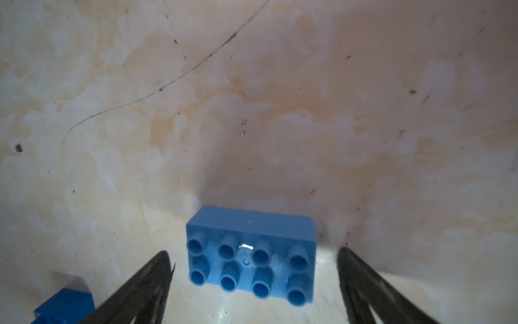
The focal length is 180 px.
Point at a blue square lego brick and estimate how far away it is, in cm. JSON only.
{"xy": [252, 251], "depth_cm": 8.3}
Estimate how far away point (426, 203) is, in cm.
8.5
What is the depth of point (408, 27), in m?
0.075
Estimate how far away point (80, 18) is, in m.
0.105
